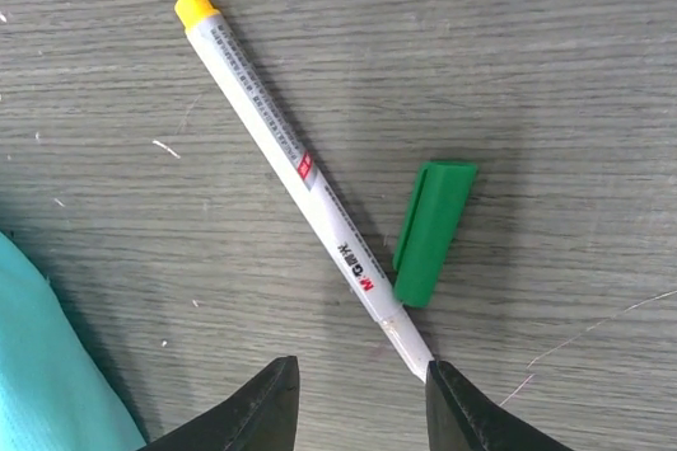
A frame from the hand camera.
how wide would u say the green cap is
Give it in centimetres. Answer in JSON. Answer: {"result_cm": 1.4}
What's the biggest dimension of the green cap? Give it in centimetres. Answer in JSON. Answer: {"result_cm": 4.1}
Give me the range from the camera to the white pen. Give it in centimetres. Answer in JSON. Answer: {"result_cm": 13.9}
